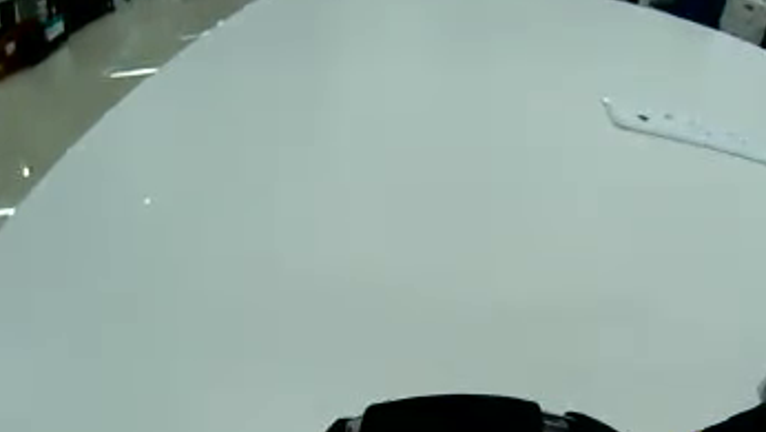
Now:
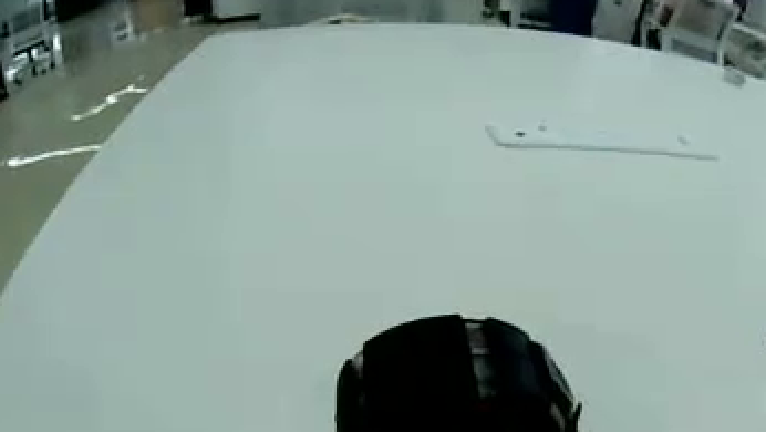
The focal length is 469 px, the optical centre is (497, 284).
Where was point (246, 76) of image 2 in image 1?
[343, 10]
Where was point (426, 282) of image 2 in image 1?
[495, 283]
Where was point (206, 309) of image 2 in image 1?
[218, 267]
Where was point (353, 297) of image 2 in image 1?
[397, 287]
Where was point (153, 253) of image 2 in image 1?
[182, 189]
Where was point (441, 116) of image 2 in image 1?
[553, 83]
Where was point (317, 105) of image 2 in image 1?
[413, 49]
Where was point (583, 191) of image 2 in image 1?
[705, 201]
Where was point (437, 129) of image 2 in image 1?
[545, 96]
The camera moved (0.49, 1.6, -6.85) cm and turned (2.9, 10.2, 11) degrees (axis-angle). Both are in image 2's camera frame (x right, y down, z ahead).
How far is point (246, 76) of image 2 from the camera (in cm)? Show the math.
Match in image 1: (343, 10)
Lens distortion: too large to triangulate
Estimated depth ≈ 53.6 cm
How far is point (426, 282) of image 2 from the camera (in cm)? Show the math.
Match in image 1: (495, 283)
Lens distortion: small
Corrected for the turn = (495, 283) rotated by (-2.9, -10.2, -11) degrees = (413, 315)
Disparity in y = 315 - 282 = 33 px
Pixels from centre = 315 - 284 = 31 px
Depth = (focal length · move down - pixels from centre · move ahead) / disparity = (469 · 1.6 - 31 · (-6.85)) / 33 = (750.4 - (-212.35)) / 33 = 962.75 / 33 = 29.2 cm
